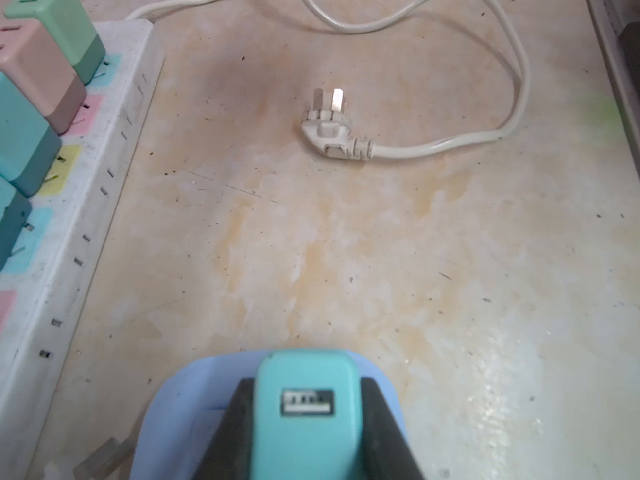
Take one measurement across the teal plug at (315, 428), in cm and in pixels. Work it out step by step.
Physical span ≈ 2.4 cm
Opposite edges: (253, 428), (362, 428)
Span in the image = 362 − 253 = 109 px
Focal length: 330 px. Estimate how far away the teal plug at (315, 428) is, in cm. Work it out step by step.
Distance = focal length × physical span / span in the image = 330 × 2.4 / 109 = 7.3 cm
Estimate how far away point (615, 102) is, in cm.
23.9
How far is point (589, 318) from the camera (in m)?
0.161
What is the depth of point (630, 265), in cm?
17.4
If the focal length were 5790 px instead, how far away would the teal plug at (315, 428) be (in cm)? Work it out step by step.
Distance = focal length × physical span / span in the image = 5790 × 2.4 / 109 = 127.5 cm
